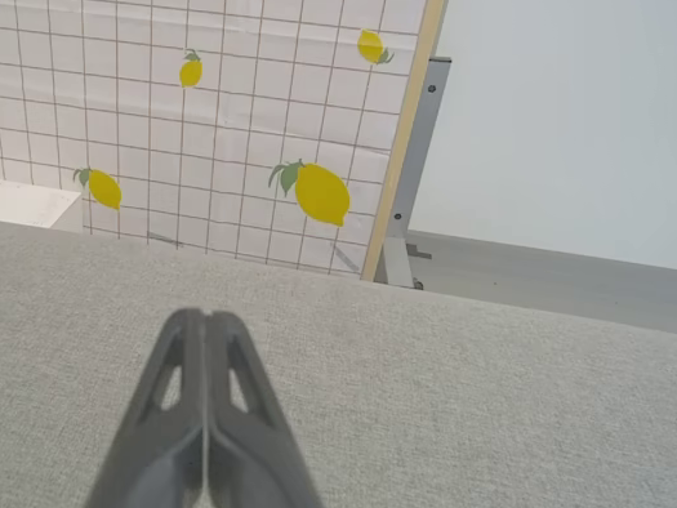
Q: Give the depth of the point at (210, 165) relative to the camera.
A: Roughly 87.4 centimeters from the viewpoint.
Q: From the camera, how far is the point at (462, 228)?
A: I'd estimate 109.8 centimeters.
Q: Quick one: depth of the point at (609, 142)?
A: Its depth is about 102.3 centimeters.
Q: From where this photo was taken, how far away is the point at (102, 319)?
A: 34.3 centimeters.
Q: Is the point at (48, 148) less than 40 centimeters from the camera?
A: No
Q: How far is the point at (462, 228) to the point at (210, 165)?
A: It's about 43.8 centimeters.
